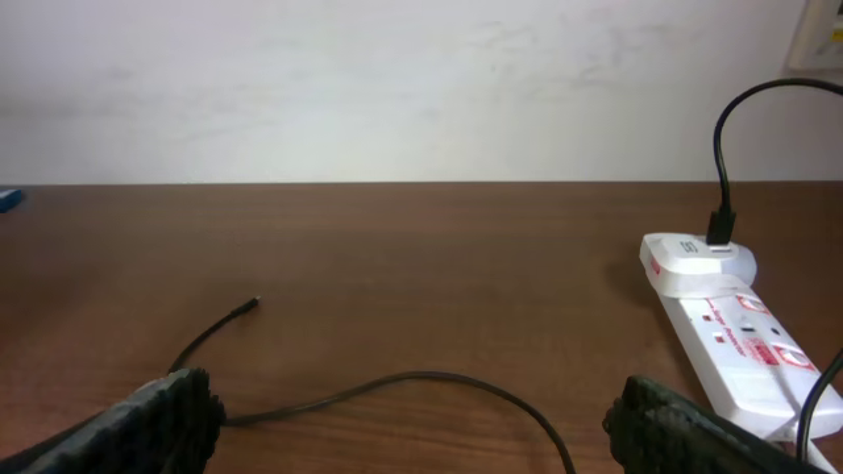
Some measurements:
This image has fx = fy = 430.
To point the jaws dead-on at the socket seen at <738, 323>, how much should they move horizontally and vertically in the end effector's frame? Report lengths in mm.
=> Right by 231 mm / down by 114 mm.
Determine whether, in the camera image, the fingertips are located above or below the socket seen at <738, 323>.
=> Below.
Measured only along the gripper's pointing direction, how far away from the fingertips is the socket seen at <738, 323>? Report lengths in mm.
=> Approximately 183 mm.
